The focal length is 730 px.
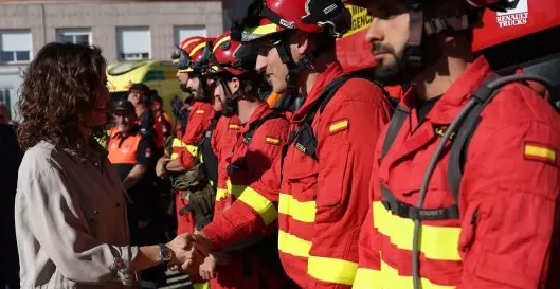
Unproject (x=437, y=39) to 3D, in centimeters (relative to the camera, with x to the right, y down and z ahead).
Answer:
(52, -34, 238)

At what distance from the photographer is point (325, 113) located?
3.17 m

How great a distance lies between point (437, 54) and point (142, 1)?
47.2 m

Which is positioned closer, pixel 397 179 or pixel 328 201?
pixel 397 179

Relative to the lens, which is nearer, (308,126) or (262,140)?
(308,126)

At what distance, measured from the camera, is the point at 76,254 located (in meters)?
2.99

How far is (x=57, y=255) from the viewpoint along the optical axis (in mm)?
2985

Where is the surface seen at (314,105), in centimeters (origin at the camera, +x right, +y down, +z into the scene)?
(16, -18, 335)

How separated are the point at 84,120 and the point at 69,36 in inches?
1627

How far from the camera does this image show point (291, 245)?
3.52m

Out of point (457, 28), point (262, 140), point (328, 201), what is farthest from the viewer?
point (262, 140)

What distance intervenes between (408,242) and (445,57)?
2.05 ft

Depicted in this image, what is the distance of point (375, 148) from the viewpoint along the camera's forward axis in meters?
2.95

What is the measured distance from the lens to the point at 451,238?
7.04ft

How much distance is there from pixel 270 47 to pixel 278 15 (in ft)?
0.62

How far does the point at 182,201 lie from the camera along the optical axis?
275 inches

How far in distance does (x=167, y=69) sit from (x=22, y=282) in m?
20.2

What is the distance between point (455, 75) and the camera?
2.39 m

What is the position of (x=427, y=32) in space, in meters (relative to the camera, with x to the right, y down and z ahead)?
(0.47, -0.36, 2.34)

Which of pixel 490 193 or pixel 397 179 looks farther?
pixel 397 179

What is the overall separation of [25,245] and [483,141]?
201 centimetres

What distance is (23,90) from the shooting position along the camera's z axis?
3309mm

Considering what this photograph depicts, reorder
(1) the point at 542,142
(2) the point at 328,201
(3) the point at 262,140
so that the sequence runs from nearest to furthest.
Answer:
(1) the point at 542,142 → (2) the point at 328,201 → (3) the point at 262,140
